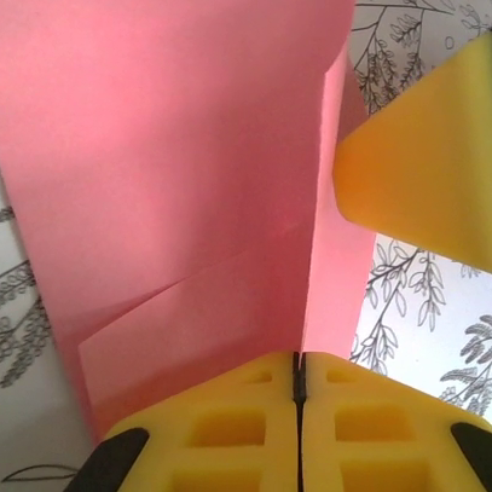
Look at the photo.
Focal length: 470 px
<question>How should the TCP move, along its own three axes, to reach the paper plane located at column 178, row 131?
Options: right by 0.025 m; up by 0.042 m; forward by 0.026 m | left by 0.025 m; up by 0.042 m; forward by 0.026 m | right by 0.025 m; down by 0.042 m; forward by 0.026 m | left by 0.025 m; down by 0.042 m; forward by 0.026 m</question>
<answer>left by 0.025 m; up by 0.042 m; forward by 0.026 m</answer>
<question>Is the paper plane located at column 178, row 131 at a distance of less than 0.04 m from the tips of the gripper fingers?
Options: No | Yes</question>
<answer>No</answer>
